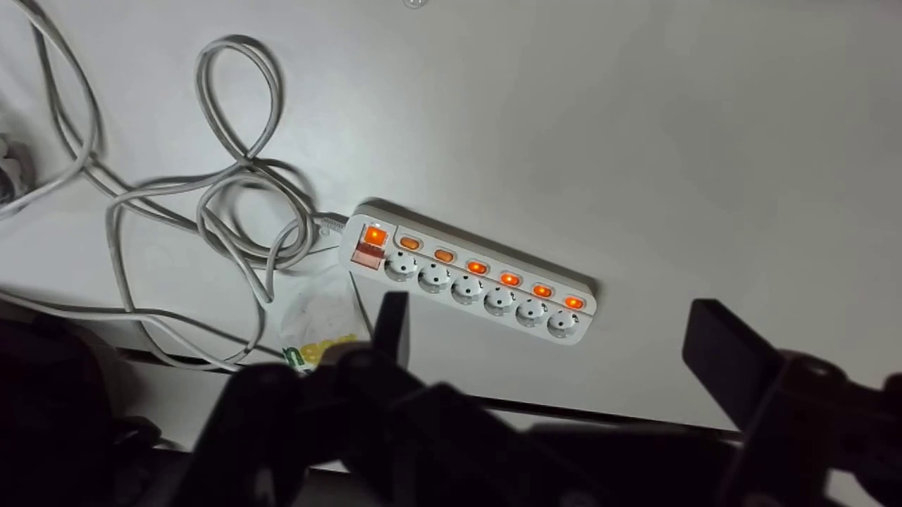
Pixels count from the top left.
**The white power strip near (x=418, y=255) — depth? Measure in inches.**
23.8 in

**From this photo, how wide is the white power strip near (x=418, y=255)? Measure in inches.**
3.5 in

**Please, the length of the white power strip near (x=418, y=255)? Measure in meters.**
0.314 m

